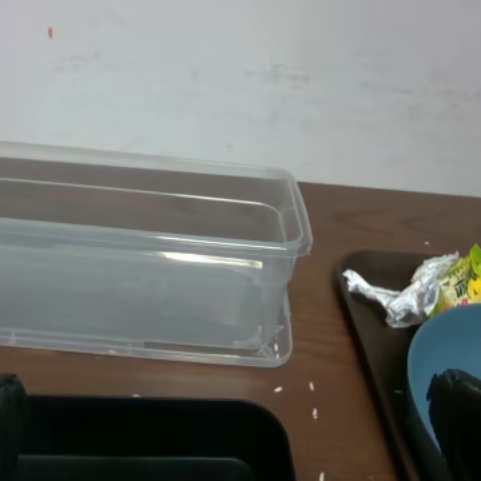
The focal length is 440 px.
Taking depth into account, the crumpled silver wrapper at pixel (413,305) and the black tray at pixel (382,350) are 1.7 inches apart.
